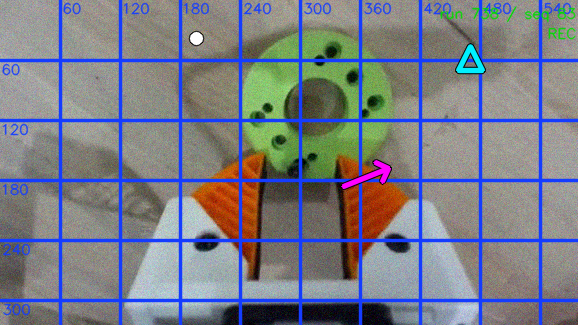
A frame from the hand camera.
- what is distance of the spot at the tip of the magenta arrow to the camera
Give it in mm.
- Estimated at 220 mm.
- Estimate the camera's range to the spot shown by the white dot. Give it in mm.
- The depth is 203 mm.
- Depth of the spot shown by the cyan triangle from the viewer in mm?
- 203 mm.
